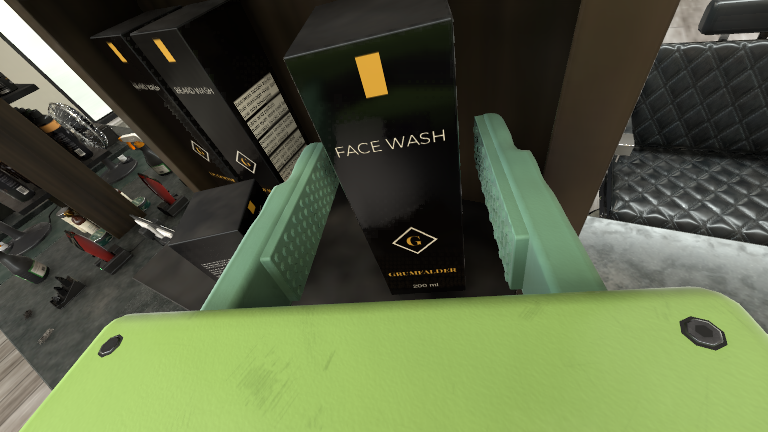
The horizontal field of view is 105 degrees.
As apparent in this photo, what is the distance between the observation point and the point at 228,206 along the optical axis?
179 mm

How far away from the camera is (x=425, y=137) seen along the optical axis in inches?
4.06

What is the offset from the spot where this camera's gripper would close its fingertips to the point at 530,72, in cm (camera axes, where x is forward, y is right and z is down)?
(0.5, 6.4, -3.6)

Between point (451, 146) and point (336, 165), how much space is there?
0.142 feet

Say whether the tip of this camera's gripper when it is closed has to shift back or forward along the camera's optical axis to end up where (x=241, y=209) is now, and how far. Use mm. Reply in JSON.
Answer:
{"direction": "forward", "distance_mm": 32}

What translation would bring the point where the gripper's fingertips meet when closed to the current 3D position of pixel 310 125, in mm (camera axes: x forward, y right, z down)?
(108, -70, -41)

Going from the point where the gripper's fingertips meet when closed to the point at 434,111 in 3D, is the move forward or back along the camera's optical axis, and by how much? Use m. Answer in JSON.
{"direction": "back", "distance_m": 0.046}

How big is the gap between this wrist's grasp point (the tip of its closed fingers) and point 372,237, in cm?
4.8

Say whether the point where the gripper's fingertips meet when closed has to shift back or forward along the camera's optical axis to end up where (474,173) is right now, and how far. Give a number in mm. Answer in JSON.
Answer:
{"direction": "forward", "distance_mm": 70}

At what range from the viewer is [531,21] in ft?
0.431

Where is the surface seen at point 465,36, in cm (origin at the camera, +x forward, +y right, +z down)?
(14.7, 4.0, -8.9)

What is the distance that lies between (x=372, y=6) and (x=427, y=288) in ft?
0.485

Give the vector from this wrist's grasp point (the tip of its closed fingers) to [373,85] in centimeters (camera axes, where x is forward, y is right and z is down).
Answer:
(-5.2, -1.1, -0.5)

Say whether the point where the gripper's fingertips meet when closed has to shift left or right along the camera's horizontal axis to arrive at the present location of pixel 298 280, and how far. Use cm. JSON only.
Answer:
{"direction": "left", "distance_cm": 3.7}

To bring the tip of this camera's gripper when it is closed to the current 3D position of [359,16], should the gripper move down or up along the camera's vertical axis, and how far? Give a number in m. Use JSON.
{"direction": "up", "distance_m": 0.028}

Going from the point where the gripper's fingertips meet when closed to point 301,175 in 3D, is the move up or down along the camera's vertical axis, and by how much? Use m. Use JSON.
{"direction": "down", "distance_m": 0.019}

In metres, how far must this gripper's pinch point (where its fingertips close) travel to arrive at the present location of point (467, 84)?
0.059

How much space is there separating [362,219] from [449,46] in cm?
7.9

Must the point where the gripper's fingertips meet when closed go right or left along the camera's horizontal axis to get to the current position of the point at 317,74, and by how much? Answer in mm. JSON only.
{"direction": "left", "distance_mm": 28}

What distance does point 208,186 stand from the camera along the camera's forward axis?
1.015 ft
